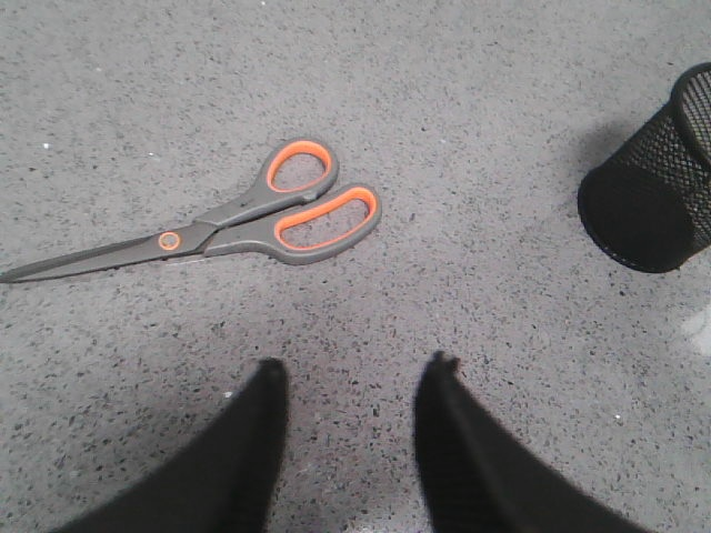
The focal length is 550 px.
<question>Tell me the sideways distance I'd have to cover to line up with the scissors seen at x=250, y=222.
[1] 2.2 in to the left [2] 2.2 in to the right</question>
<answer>1</answer>
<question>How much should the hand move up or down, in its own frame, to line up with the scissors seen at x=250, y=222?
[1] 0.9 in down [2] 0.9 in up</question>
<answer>1</answer>
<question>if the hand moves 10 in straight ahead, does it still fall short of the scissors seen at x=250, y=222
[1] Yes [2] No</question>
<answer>2</answer>
